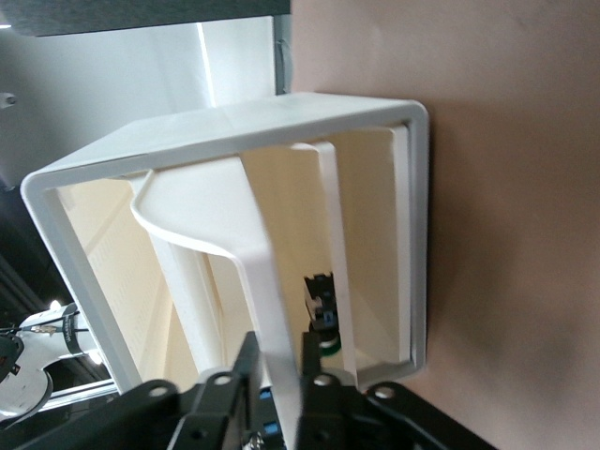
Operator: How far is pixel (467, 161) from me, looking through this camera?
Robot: 0.258 m
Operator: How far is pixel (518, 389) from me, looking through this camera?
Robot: 0.250 m
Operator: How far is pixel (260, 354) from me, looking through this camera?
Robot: 0.147 m
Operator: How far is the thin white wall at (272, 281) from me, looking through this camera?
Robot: 0.139 m
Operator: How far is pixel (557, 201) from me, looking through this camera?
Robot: 0.193 m
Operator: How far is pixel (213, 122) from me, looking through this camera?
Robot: 0.359 m
